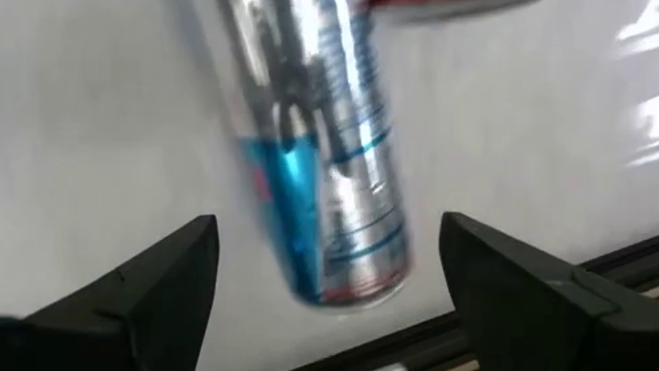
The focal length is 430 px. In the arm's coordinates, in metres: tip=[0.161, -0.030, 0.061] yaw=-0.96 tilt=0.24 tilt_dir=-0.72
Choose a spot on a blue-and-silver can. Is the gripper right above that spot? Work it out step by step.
Blue-and-silver can: at (310, 143)
Spot straight below the gripper: (302, 206)
Gap right in the picture: about 0.002 m
Gap up in the picture: about 0.020 m
Picture right, in the arm's axes = (cos(yaw), sin(yaw)) = (cos(-0.96), sin(-0.96)) = (0.574, -0.819)
Picture up, in the arm's axes = (-sin(yaw), cos(yaw)) = (0.819, 0.574)
Move = gap right * picture right + gap up * picture up = 0.002 * (0.574, -0.819) + 0.020 * (0.819, 0.574) = (0.018, 0.010) m
New position = tip + move = (0.161, -0.030) + (0.018, 0.010) = (0.179, -0.020) m
Length of the move = sqrt(0.018^2 + 0.010^2) = 0.021 m
Lined up (within 0.02 m)? 0.021 >= 0.02, so no
